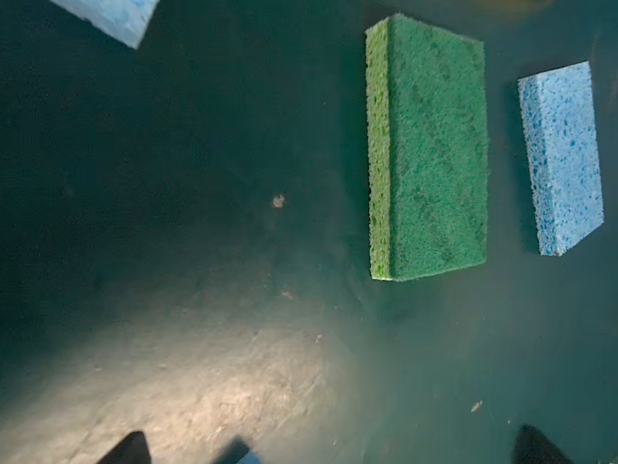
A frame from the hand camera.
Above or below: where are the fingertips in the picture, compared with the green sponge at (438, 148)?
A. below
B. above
A.
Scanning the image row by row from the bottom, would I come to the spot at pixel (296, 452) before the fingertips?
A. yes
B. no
A.
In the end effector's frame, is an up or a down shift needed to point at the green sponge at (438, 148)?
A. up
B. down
A.
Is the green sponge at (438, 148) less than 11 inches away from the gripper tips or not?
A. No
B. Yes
B.
